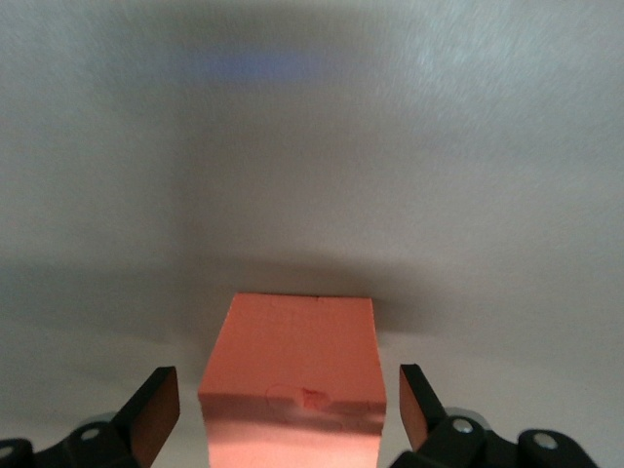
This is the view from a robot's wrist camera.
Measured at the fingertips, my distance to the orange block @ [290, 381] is 45 mm.
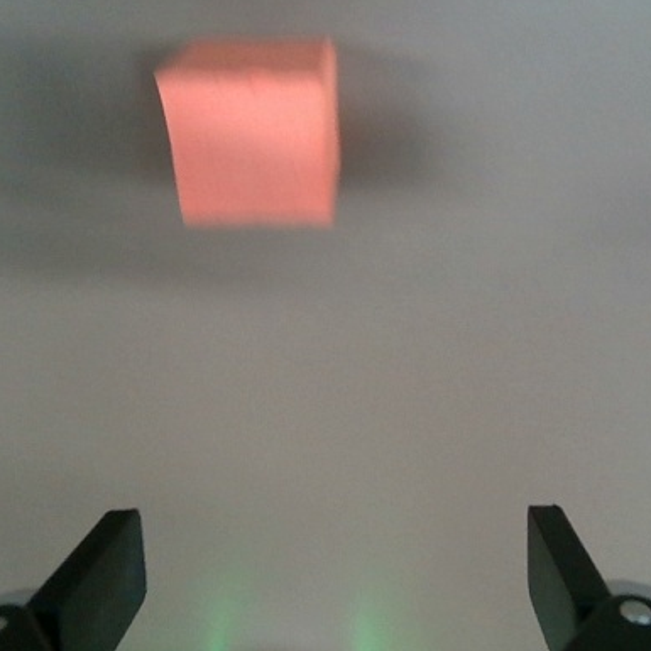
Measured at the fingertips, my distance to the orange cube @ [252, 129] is 146 mm.
